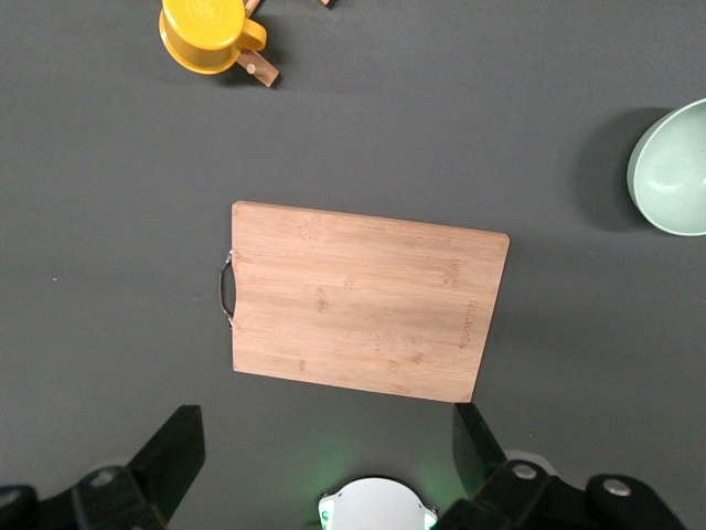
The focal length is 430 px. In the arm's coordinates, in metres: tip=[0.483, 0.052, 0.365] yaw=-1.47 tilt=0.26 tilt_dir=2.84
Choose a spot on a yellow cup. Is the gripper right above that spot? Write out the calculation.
Yellow cup: at (204, 33)
Spot straight below the gripper: (379, 223)
Gap right in the picture ~ -0.143 m
Gap up in the picture ~ 0.187 m
Picture right, in the arm's axes = (cos(yaw), sin(yaw)) = (cos(-1.47), sin(-1.47)) = (0.101, -0.995)
Picture up, in the arm's axes = (-sin(yaw), cos(yaw)) = (0.995, 0.101)
Move = gap right * picture right + gap up * picture up = -0.143 * (0.101, -0.995) + 0.187 * (0.995, 0.101) = (0.172, 0.161) m
Goal = tip + move = (0.483, 0.052) + (0.172, 0.161) = (0.655, 0.213) m
Distance to move = sqrt(0.172**2 + 0.161**2) = 0.236 m
Lined up (within 0.02 m)? 0.236 >= 0.02, so no
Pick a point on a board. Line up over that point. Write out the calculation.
Board: at (373, 304)
Spot straight below the gripper: (379, 223)
Gap right in the picture ~ -0.006 m
Gap up in the picture ~ -0.104 m
Picture right, in the arm's axes = (cos(yaw), sin(yaw)) = (cos(-1.47), sin(-1.47)) = (0.101, -0.995)
Picture up, in the arm's axes = (-sin(yaw), cos(yaw)) = (0.995, 0.101)
Move = gap right * picture right + gap up * picture up = -0.006 * (0.101, -0.995) + (-0.104) * (0.995, 0.101) = (-0.104, -0.005) m
Goal = tip + move = (0.483, 0.052) + (-0.104, -0.005) = (0.379, 0.047) m
Distance to move = sqrt((-0.104)**2 + (-0.005)**2) = 0.104 m
Already lined up (within 0.02 m)? 0.104 >= 0.02, so no
